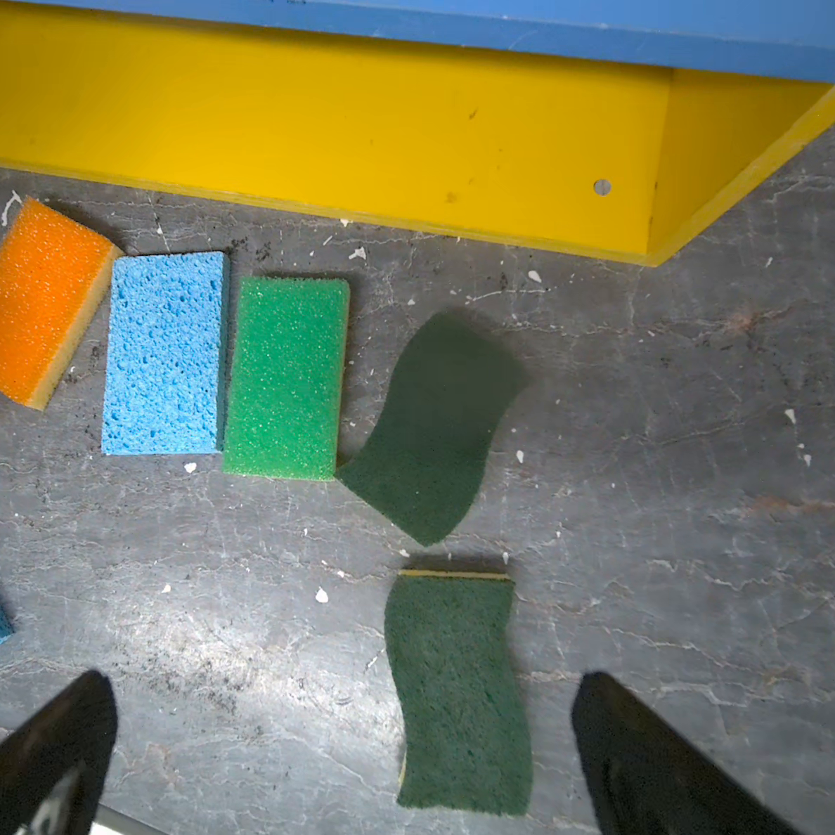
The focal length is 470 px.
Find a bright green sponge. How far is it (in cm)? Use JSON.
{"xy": [289, 311], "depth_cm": 28.7}
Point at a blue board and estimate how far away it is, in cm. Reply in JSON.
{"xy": [791, 39], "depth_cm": 14.8}
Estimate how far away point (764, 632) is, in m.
0.259
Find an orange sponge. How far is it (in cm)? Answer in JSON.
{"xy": [46, 279], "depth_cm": 30.8}
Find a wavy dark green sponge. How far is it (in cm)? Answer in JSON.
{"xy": [468, 742], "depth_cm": 24.9}
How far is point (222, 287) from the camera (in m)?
0.300
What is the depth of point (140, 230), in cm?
32.6
